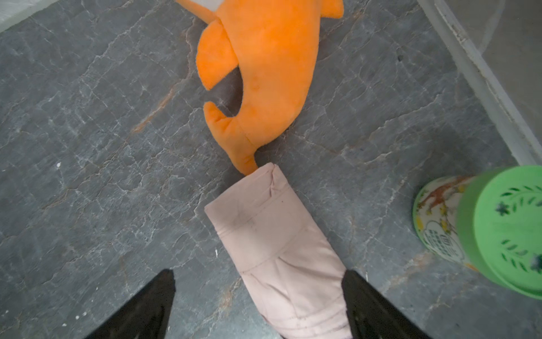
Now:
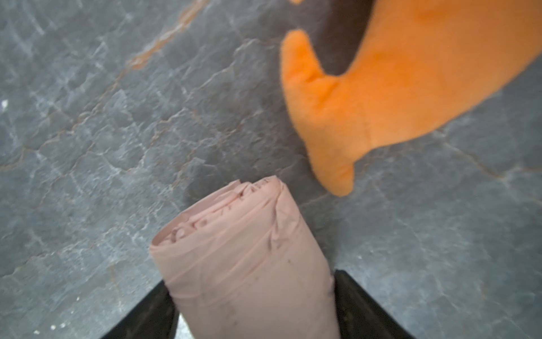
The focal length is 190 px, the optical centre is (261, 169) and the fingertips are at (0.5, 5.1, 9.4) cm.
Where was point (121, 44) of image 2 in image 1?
[128, 121]
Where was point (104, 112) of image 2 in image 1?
[118, 158]
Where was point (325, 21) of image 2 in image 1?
[233, 94]
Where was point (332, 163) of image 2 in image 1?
[239, 157]
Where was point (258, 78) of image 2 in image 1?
[203, 126]
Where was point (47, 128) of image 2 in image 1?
[83, 174]
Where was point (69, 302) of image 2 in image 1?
[90, 292]
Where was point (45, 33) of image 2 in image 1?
[86, 122]
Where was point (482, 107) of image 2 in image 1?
[319, 120]
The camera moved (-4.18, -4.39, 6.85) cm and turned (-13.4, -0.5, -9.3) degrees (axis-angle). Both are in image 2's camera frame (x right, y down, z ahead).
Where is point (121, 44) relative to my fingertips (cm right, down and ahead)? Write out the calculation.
Same point in image 1: (128, 121)
Lens distortion: small
With the camera's turn undone = (128, 121) rotated by (13.4, 0.5, 9.3) degrees = (130, 46)
Shift in x = 130 - 121 = 9 px, too small to triangulate
Depth by eye ≈ 10.1 cm
Right of the camera ≈ -7.4 cm
Down from the camera ≈ -6.2 cm
From the fingertips = (right, down, depth) - fingertips = (-7.4, -6.2, 10.1) - (0.5, 5.1, 9.4) = (-7.9, -11.3, 0.7) cm
Between the fingers? no
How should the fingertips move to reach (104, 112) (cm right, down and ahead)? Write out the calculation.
Same point in image 1: (118, 158)
Lens distortion: small, but non-square pixels can throw off triangulation
Depth by eye ≈ 10.6 cm
Right of the camera ≈ -8.8 cm
Down from the camera ≈ -3.0 cm
From the fingertips = (right, down, depth) - fingertips = (-8.8, -3.0, 10.6) - (0.5, 5.1, 9.4) = (-9.3, -8.1, 1.2) cm
Between the fingers? no
